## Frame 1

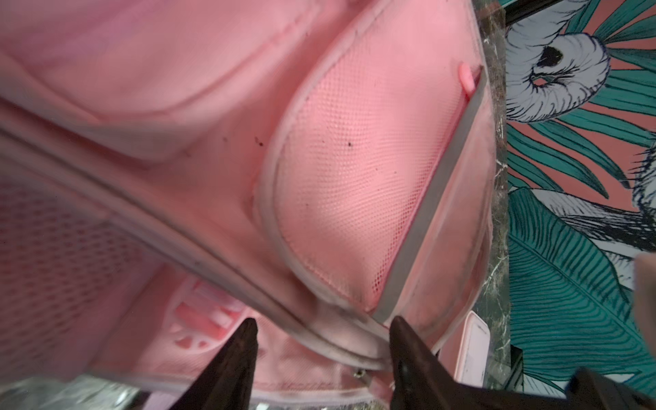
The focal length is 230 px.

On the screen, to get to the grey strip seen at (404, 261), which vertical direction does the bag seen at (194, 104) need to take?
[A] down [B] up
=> [A] down
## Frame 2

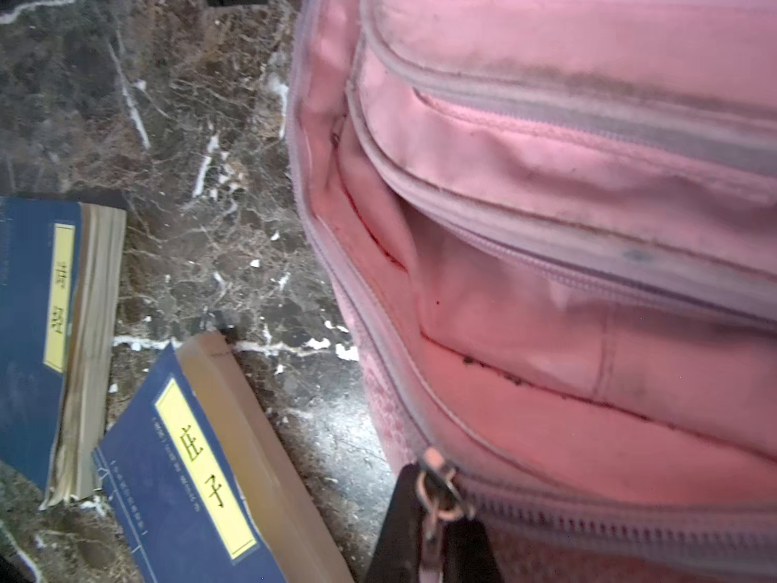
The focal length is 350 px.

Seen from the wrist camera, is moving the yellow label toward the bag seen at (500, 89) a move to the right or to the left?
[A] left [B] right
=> [B] right
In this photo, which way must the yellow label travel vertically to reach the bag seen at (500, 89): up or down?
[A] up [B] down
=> [A] up
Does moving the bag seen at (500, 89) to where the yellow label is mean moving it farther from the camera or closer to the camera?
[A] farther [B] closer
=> [A] farther
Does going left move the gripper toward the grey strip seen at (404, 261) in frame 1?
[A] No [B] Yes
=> [A] No
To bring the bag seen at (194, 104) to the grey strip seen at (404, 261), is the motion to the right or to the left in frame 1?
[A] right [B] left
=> [A] right
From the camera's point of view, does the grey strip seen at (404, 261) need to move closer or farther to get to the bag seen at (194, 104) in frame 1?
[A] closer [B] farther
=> [A] closer
